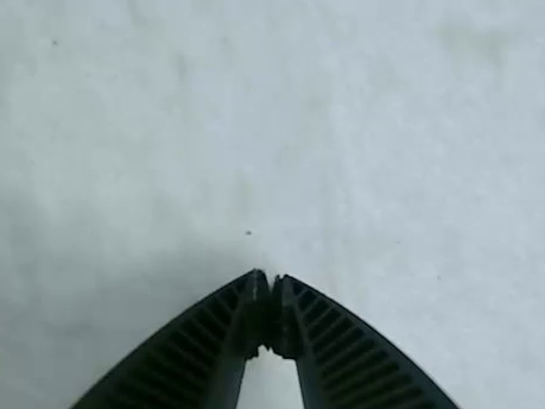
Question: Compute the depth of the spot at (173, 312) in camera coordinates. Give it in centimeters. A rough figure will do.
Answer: Approximately 13 cm.

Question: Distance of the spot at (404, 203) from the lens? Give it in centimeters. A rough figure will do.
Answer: That's 14 cm.

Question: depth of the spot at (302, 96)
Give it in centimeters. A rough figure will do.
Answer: That's 14 cm.

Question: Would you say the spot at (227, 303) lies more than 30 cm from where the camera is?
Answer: Nope

